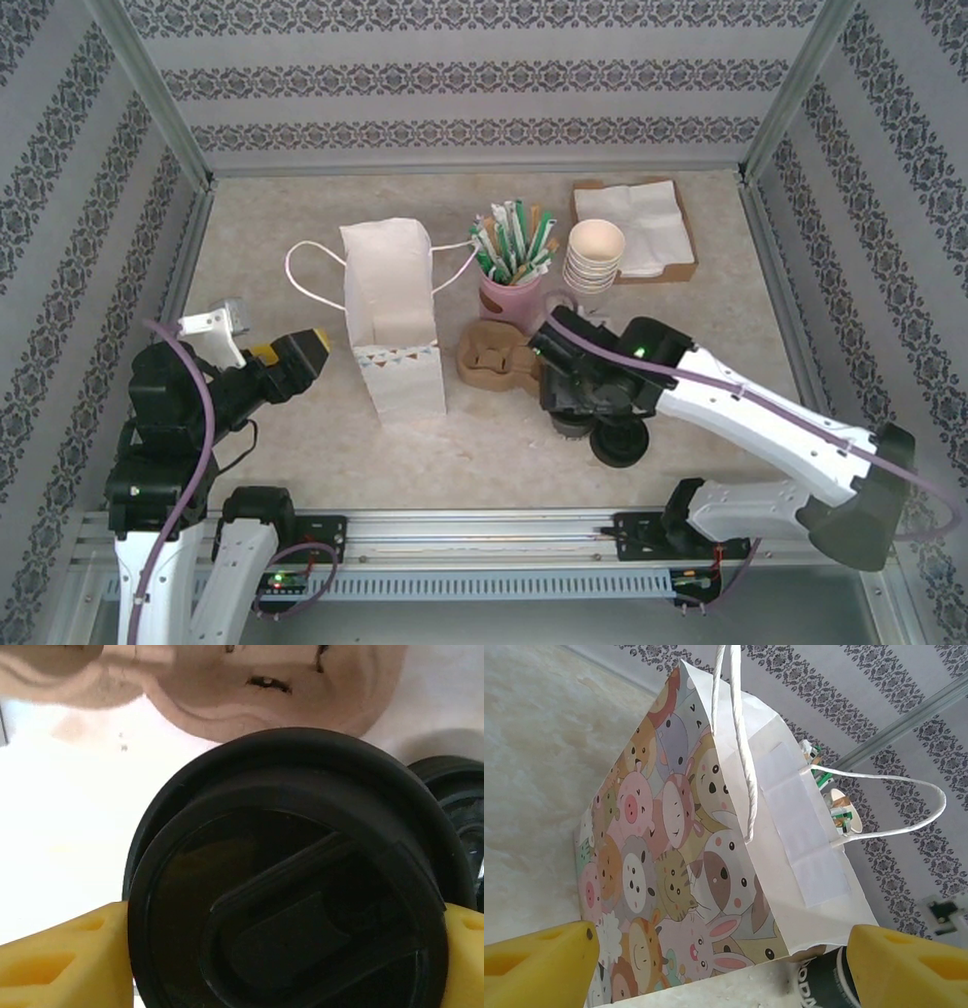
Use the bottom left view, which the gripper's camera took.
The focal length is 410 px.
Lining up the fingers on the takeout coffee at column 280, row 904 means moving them 0.1 centimeters to the left and 1.3 centimeters up.
